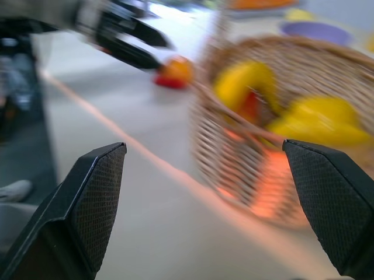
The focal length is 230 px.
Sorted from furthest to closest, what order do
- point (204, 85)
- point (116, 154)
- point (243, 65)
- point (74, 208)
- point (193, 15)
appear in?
point (193, 15)
point (243, 65)
point (204, 85)
point (116, 154)
point (74, 208)

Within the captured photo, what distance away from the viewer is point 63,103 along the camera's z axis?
0.34 meters

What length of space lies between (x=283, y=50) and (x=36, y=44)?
51.1cm

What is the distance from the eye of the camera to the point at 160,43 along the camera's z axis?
372 millimetres

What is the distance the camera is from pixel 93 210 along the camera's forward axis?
6.7 centimetres

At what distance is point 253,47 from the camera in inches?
10.82

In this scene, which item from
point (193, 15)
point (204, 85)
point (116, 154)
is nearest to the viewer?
point (116, 154)

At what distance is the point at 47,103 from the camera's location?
1.126 feet

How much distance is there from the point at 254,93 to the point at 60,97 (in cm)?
28.8

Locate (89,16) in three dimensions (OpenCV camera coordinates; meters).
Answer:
(-0.119, -0.156, 0.288)

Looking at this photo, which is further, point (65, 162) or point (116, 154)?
point (65, 162)

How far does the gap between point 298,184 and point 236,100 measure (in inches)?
5.67

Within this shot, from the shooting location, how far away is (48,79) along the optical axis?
0.40 m

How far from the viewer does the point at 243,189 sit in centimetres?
19.9

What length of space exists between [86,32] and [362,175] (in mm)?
327

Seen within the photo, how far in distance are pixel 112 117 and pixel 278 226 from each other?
24.2 cm

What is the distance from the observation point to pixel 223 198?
22.5 centimetres

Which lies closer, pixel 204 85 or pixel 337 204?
pixel 337 204

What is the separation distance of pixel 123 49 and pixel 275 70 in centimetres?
19.8

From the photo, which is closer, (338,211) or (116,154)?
(338,211)

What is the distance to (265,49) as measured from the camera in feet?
0.91

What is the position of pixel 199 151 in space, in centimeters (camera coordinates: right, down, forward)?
(1.6, 1.2, 23.2)

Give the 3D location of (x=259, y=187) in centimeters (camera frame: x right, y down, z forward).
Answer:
(6.1, 3.8, 18.4)
